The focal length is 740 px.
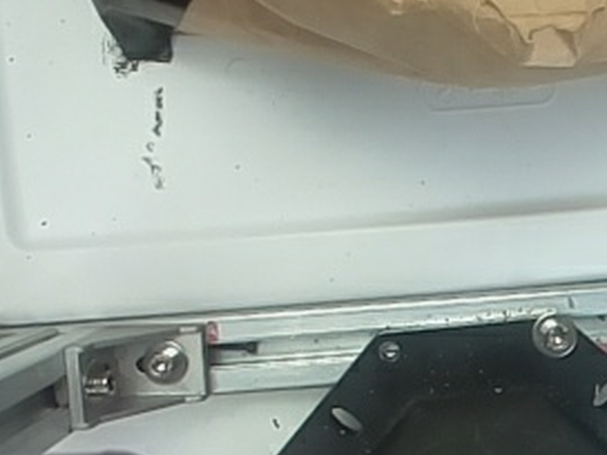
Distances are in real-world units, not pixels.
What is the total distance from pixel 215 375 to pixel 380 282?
70 mm

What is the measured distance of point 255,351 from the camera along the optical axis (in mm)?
280

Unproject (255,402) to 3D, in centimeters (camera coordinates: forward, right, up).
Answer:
(27.8, -1.8, -6.5)

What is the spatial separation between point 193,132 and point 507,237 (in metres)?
0.12

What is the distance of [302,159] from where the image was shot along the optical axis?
0.915 ft

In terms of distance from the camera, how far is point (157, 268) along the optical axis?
28.6 centimetres

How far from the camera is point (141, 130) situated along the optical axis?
28.9 centimetres

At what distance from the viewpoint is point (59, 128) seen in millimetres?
295

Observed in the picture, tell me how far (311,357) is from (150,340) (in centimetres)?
5.9

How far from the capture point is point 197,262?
0.28 m

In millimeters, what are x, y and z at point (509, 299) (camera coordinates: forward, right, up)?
(263, 74, -27)

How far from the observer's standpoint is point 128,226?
28.9cm

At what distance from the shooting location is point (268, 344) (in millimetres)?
279

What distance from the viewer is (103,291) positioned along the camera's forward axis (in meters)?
0.29

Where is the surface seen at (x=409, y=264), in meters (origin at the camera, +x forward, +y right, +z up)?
(0.271, 0.038, -0.013)

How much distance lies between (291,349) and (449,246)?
7.0 cm
